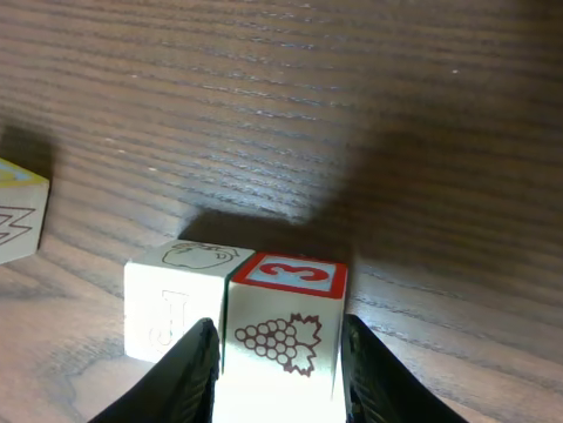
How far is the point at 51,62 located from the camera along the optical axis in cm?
13.3

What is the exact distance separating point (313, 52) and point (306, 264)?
0.06m

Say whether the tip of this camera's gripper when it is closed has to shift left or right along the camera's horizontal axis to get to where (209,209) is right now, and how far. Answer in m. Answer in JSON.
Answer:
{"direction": "left", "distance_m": 0.022}

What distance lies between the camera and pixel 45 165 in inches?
5.53

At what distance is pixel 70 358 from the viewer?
15.2cm

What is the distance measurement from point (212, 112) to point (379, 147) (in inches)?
2.11

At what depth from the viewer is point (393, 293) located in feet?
0.39

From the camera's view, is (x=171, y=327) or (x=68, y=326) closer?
(x=171, y=327)

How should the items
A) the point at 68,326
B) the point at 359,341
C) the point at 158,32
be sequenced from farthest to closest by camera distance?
1. the point at 68,326
2. the point at 158,32
3. the point at 359,341

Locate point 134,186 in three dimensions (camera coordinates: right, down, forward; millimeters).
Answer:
(-52, -9, 133)

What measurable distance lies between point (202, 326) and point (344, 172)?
6.1 cm

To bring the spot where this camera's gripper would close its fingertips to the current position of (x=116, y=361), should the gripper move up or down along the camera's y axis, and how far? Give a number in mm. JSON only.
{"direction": "down", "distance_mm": 24}

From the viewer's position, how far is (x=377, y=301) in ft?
0.39

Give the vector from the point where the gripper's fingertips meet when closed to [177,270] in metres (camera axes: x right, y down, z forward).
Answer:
(-0.024, -0.019, 0.002)

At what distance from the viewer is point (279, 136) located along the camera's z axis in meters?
0.12

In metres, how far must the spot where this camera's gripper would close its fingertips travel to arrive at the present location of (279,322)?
0.009

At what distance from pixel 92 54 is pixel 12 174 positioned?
0.170 ft

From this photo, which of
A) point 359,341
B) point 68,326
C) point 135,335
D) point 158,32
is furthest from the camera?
point 68,326

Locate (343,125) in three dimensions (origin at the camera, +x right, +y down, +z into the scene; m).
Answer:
(0.018, -0.026, 0.114)

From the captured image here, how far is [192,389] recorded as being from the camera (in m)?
0.07

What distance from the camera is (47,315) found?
0.498 ft

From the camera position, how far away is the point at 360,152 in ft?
0.37

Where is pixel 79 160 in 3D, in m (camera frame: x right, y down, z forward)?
(-0.074, -0.019, 0.137)

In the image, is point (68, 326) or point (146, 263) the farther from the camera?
point (68, 326)

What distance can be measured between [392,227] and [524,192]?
3.7cm

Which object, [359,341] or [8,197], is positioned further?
[8,197]

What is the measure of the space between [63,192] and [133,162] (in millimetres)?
32
